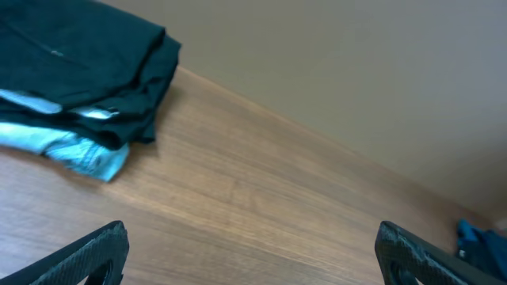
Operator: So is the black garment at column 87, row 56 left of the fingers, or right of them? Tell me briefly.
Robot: Looks like left.
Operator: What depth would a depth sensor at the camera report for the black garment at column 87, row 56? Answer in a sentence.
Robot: The black garment at column 87, row 56 sits about 34.0 centimeters away.
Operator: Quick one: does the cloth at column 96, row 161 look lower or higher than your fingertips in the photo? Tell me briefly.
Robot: The cloth at column 96, row 161 is higher in the photo.
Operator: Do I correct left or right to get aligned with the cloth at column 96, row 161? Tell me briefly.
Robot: Left.
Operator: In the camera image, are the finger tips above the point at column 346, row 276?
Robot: Yes.
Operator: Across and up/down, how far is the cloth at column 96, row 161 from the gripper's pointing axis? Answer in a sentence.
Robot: Move 16.5 centimeters to the left and 6.3 centimeters down.
